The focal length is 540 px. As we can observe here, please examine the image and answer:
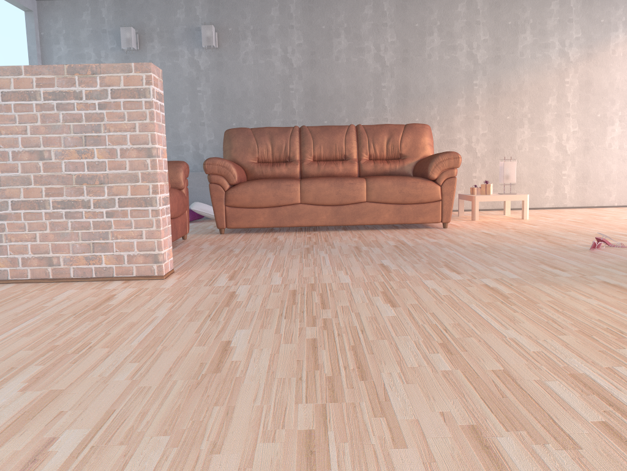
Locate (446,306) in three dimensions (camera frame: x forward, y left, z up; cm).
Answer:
(206, -50, -27)

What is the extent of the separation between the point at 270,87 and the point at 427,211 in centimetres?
260

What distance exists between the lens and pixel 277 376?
1.40 metres

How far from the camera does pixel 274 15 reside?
6093 mm

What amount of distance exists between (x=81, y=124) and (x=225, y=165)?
6.42 feet

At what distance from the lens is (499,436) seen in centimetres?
106

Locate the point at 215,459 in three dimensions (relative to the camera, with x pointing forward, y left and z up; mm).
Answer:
(1004, 181, -414)

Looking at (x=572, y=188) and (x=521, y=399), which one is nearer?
(x=521, y=399)

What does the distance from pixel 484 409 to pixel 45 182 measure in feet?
7.66

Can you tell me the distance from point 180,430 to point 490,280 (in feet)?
5.82

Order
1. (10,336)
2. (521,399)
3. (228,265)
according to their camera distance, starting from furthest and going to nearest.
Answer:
(228,265) > (10,336) > (521,399)

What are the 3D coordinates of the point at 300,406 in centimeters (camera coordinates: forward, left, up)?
(122, 3, -38)

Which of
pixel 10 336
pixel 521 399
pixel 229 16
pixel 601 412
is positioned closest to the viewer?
pixel 601 412

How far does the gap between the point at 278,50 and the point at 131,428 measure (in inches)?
220

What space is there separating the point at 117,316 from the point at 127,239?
755mm

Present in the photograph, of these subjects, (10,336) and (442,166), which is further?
(442,166)

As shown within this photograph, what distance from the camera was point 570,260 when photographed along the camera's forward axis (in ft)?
9.77

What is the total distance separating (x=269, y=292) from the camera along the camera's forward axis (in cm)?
237

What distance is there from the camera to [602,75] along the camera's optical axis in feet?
20.4

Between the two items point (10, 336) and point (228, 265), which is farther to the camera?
point (228, 265)

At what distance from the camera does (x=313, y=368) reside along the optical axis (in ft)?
4.75

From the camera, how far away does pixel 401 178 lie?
15.1 ft

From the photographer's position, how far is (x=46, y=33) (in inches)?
240
